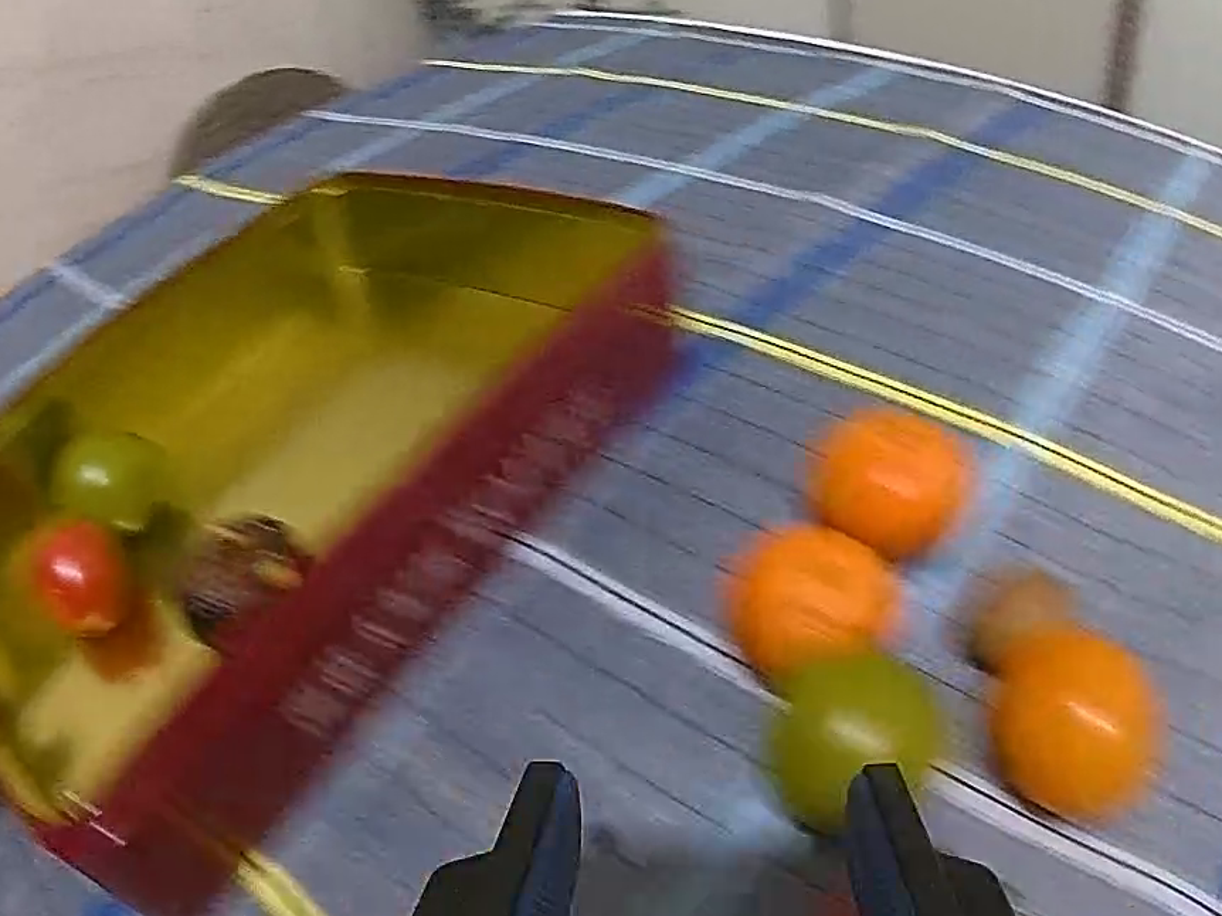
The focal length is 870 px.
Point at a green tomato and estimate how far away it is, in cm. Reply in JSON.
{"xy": [847, 732], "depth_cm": 15.5}
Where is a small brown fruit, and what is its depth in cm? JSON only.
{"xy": [1017, 611], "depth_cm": 18.4}
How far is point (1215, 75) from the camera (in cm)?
61.7
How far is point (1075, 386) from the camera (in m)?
0.265
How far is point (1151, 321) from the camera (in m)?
0.291
